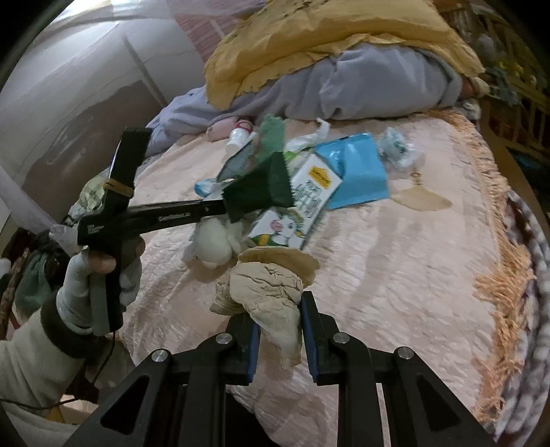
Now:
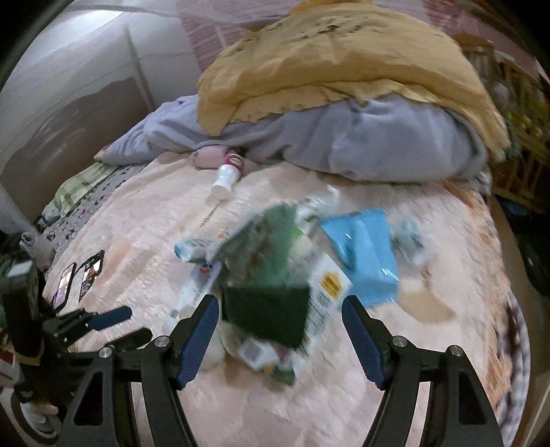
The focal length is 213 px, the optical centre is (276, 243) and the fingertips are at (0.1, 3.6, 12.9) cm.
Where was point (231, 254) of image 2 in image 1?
[237, 173]
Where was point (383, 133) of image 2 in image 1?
[356, 71]
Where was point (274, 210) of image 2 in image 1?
[264, 123]
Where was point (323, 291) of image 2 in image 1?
[313, 180]
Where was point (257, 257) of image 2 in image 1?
[254, 159]
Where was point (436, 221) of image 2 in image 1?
[421, 136]
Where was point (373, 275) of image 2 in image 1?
[361, 174]
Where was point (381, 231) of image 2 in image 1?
[369, 147]
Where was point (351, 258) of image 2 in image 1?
[342, 168]
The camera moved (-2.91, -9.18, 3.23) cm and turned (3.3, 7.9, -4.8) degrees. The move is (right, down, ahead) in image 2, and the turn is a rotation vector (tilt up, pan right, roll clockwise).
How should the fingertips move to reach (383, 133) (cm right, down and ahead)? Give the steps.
Match in image 1: (356, 71)
Lens distortion: too large to triangulate
Depth by eye ≈ 21.9 cm
Right of the camera ≈ 13.7 cm
Down from the camera ≈ -14.0 cm
From the fingertips = (right, down, depth) - fingertips = (13.7, -14.0, 21.9) - (0.1, 3.6, 12.9) = (13.6, -17.6, 9.0) cm
Would closing now pinch that exact spot? no
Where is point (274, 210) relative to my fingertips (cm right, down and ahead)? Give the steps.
Match in image 1: (264, 123)
Lens distortion: too large to triangulate
Depth by eye ≈ 18.0 cm
Right of the camera = (x - centre x) * depth / focal length = (274 - 276) * 18.0 / 213 = -0.2 cm
Down from the camera = (y - centre y) * depth / focal length = (210 - 243) * 18.0 / 213 = -2.8 cm
From the fingertips = (right, down, depth) - fingertips = (-0.2, -2.8, 18.0) - (0.1, 3.6, 12.9) = (-0.3, -6.4, 5.1) cm
Would closing now pinch that exact spot? no
